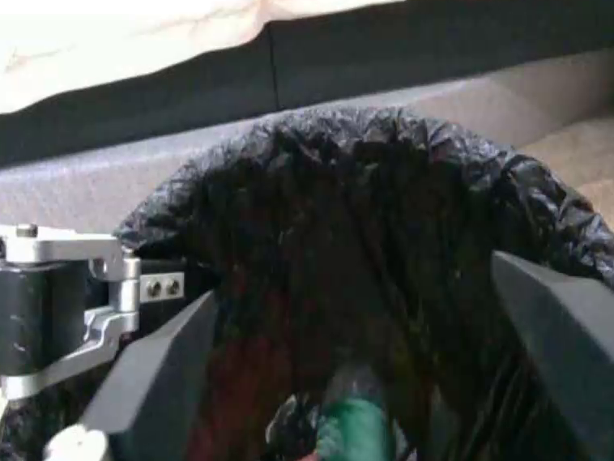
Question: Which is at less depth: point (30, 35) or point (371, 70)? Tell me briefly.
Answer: Point (30, 35) is nearer.

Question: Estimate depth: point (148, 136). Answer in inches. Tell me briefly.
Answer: Looks like 22.0 inches.

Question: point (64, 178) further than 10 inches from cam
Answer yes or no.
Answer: Yes.

